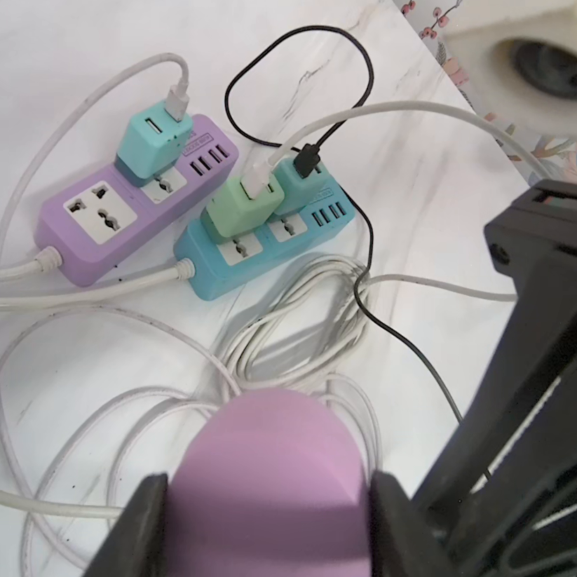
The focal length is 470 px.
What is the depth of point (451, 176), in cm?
57.9
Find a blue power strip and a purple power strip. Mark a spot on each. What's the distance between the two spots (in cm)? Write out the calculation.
Blue power strip: at (229, 263), depth ~ 32.6 cm
Purple power strip: at (103, 216), depth ~ 30.4 cm
Difference across the image ~ 8.4 cm
Depth difference = 32.6 - 30.4 = 2.2 cm
Total distance = sqrt(difference across the image**2 + depth difference**2) = sqrt(8.4**2 + 2.2**2) = 8.7 cm
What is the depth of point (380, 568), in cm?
8.4
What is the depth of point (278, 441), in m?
0.084
